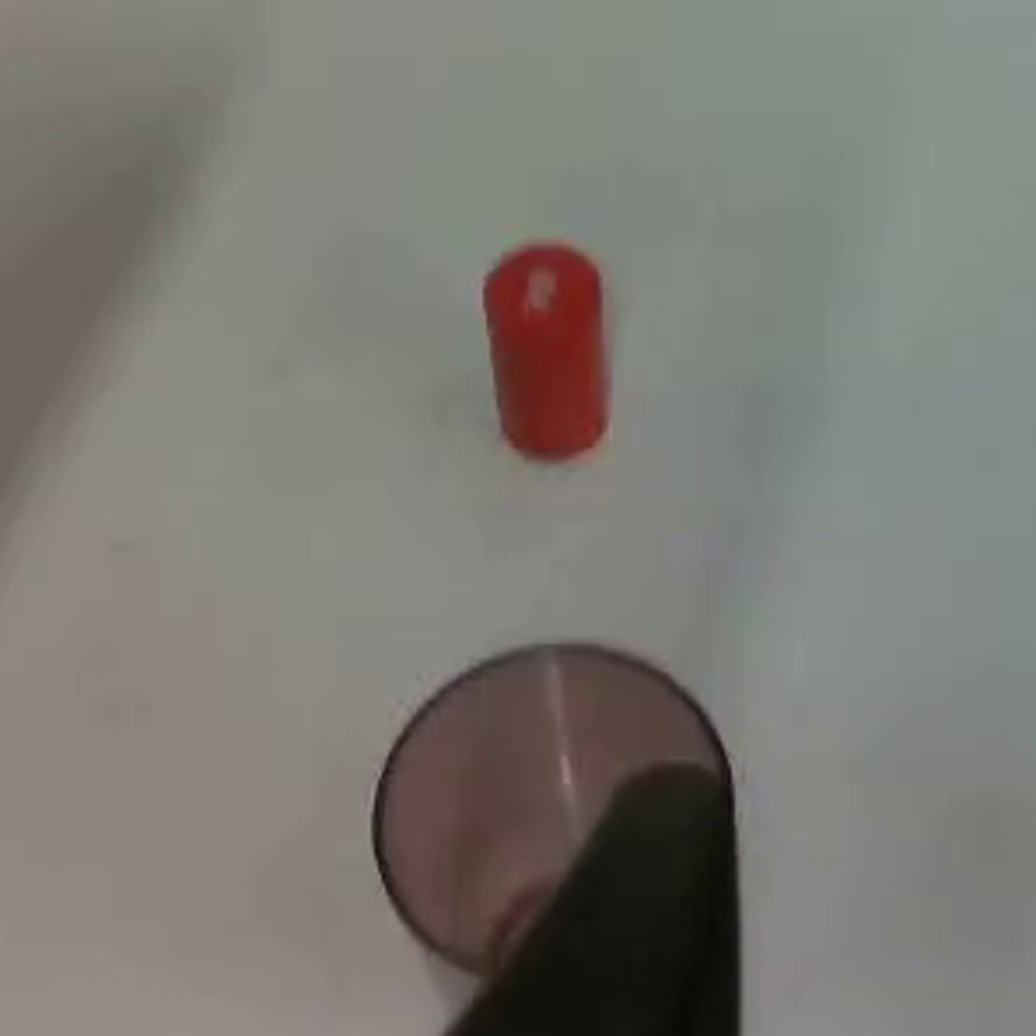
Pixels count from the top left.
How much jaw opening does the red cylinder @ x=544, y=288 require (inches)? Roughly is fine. about 1 in
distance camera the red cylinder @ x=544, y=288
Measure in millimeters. about 523 mm
